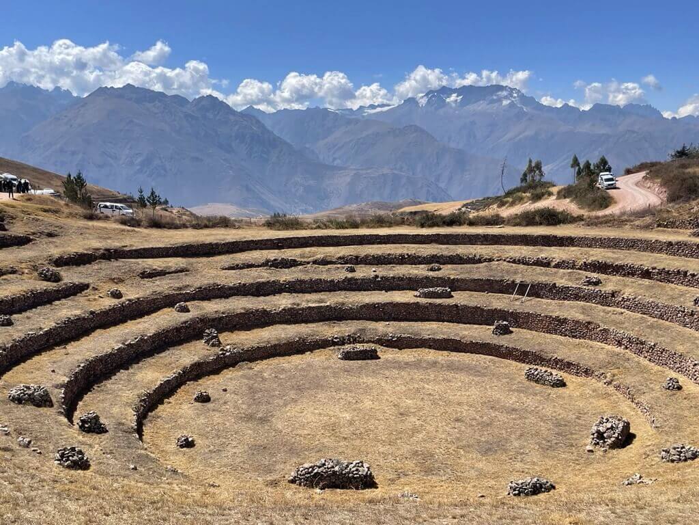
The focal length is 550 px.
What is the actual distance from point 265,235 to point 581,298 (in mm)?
30352

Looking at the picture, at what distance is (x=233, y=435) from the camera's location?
85.4 ft

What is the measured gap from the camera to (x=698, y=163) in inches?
3036

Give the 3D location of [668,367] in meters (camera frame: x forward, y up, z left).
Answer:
(30.70, -5.82, -17.72)

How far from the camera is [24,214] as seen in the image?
48281 millimetres

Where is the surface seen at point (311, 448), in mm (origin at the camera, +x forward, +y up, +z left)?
(24688, -8303, 1691)

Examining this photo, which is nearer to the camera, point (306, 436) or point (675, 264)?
point (306, 436)

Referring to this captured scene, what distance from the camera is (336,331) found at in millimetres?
39969

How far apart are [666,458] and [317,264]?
32583 millimetres

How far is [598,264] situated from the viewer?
4381 centimetres

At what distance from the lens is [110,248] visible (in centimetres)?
4600

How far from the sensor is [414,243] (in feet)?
179

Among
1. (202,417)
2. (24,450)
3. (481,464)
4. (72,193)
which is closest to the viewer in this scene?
(24,450)

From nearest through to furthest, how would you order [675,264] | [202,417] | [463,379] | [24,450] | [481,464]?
[24,450] → [481,464] → [202,417] → [463,379] → [675,264]

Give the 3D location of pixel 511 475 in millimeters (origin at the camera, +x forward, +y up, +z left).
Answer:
(21984, -8452, -6444)

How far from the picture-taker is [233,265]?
155 ft

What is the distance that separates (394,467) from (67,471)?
12248 millimetres

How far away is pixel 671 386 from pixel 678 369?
2481mm

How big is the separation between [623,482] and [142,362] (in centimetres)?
2531

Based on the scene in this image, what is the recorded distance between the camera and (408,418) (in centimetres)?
2809

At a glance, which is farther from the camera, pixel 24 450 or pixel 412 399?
pixel 412 399

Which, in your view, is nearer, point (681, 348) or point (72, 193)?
point (681, 348)

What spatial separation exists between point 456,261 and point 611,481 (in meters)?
30.2
